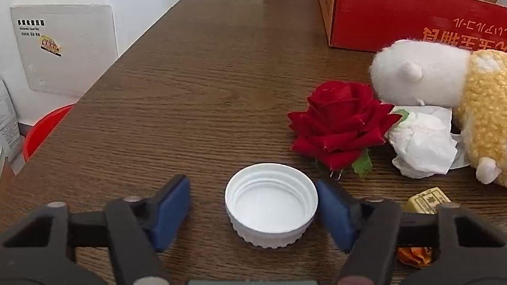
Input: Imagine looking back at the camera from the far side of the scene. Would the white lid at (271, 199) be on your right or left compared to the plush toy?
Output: right
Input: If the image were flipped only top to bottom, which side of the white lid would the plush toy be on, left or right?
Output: right
